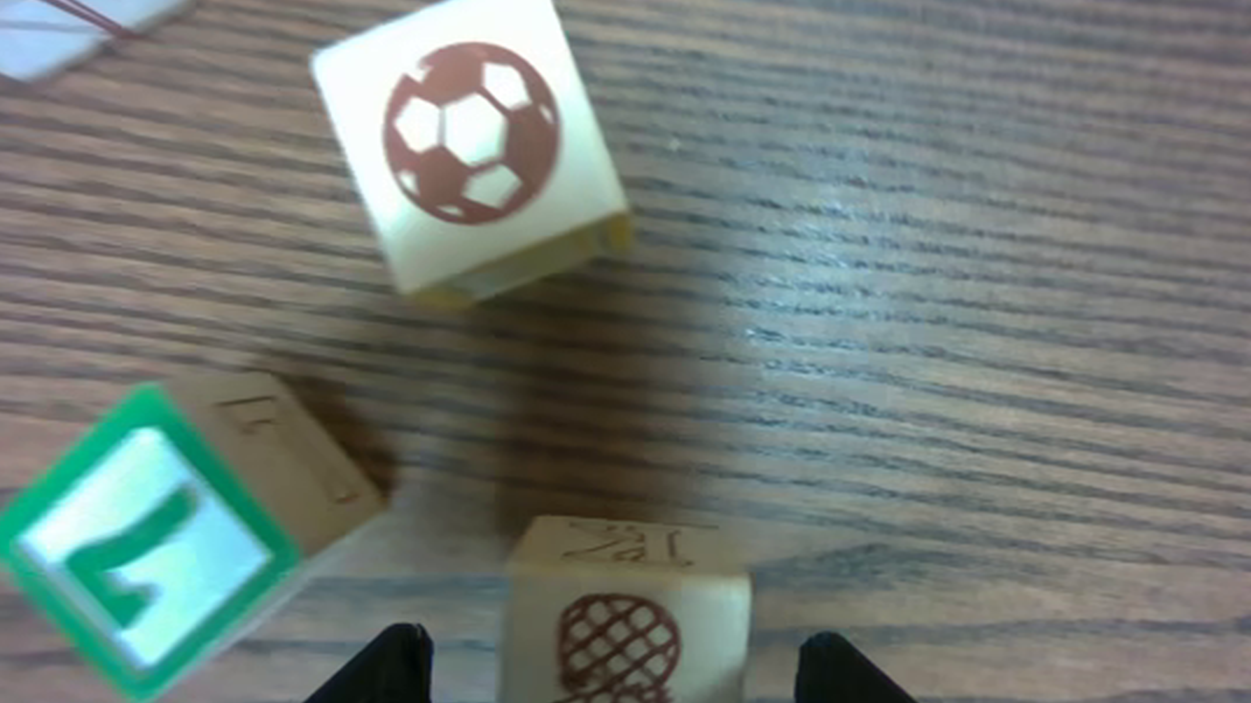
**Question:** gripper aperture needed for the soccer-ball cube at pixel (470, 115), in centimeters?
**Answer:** 2.0 cm

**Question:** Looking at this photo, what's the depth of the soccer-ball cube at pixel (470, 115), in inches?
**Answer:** 3.5 in

